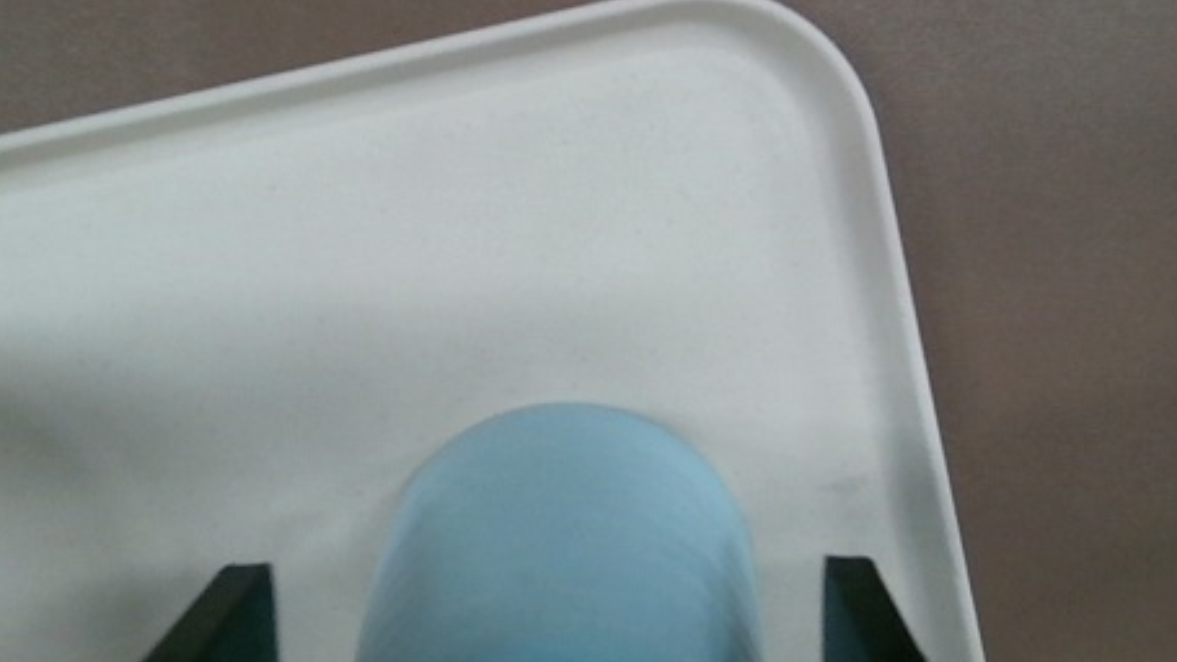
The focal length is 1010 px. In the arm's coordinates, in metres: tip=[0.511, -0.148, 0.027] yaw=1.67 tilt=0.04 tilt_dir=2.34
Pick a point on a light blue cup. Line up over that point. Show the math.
Light blue cup: at (560, 660)
Going straight down, the gripper lands at: (553, 586)
Gap right in the picture ≈ 0.003 m
Gap up in the picture ≈ 0.010 m, after correcting for the viewing angle (in raw pixels, the point is below the landing spot)
Picture right, in the arm's axes = (cos(yaw), sin(yaw)) = (cos(1.67), sin(1.67)) = (-0.099, 0.995)
Picture up, in the arm's axes = (-sin(yaw), cos(yaw)) = (-0.995, -0.099)
Move = gap right * picture right + gap up * picture up = 0.003 * (-0.099, 0.995) + 0.010 * (-0.995, -0.099) = (-0.010, 0.002) m
Goal = tip + move = (0.511, -0.148) + (-0.010, 0.002) = (0.501, -0.146) m
Distance to move = sqrt((-0.010)^2 + 0.002^2) = 0.010 m
Lined up before the move (within 0.02 m)? 0.010 < 0.02, so yes
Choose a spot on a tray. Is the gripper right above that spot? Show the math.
Tray: at (122, 352)
Going straight down, the gripper lands at: (553, 586)
Gap right in the picture ≈ -0.084 m
Gap up in the picture ≈ 0.033 m
Picture right, in the arm's axes = (cos(yaw), sin(yaw)) = (cos(1.67), sin(1.67)) = (-0.099, 0.995)
Picture up, in the arm's axes = (-sin(yaw), cos(yaw)) = (-0.995, -0.099)
Move = gap right * picture right + gap up * picture up = -0.084 * (-0.099, 0.995) + 0.033 * (-0.995, -0.099) = (-0.025, -0.087) m
Goal = tip + move = (0.511, -0.148) + (-0.025, -0.087) = (0.486, -0.235) m
Distance to move = sqrt((-0.025)^2 + (-0.087)^2) = 0.091 m
Lined up (within 0.02 m)? 0.091 >= 0.02, so no
